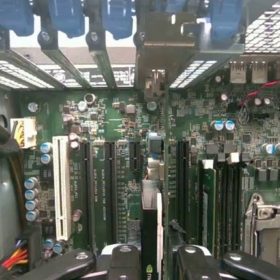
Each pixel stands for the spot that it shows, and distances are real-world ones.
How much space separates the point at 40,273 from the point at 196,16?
0.368 ft

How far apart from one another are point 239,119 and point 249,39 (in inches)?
3.21

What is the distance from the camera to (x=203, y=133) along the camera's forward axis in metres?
0.223

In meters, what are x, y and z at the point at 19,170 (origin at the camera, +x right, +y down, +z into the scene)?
(-0.101, 0.025, 0.214)

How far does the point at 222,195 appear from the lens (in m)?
0.224

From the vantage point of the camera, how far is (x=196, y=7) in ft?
0.342

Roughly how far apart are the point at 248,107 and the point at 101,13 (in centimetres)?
16.3

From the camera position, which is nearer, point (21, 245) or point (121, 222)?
point (21, 245)

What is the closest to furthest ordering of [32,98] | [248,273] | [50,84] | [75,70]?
[248,273], [75,70], [50,84], [32,98]

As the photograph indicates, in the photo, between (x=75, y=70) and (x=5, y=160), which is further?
(x=5, y=160)

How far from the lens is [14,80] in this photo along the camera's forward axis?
174 millimetres

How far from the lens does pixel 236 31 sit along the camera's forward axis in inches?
4.14

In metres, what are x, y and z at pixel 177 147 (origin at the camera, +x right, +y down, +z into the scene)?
(0.033, 0.007, 0.221)

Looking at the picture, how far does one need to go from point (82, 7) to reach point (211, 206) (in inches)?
6.76

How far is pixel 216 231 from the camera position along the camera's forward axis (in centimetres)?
22.4

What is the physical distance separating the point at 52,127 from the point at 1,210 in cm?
7.6

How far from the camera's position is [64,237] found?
209 millimetres

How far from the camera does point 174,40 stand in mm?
109

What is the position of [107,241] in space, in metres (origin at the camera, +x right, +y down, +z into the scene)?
(-0.029, 0.089, 0.222)

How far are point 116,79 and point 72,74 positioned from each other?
49 mm

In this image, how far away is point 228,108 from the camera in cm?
22.2

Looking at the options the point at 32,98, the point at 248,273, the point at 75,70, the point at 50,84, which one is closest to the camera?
the point at 248,273
